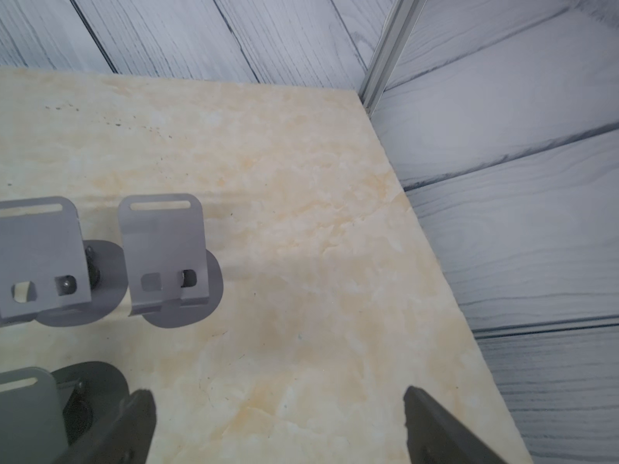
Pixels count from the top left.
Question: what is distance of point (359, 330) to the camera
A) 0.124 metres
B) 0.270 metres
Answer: B) 0.270 metres

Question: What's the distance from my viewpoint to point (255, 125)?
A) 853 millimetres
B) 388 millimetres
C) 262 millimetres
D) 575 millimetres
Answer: B) 388 millimetres

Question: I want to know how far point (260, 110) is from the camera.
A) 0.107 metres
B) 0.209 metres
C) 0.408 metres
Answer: C) 0.408 metres

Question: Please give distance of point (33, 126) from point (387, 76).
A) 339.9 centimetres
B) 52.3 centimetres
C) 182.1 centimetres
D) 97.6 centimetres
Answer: B) 52.3 centimetres

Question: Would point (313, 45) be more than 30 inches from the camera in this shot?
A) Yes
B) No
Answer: B) No

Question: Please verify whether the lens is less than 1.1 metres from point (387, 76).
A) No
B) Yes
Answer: B) Yes

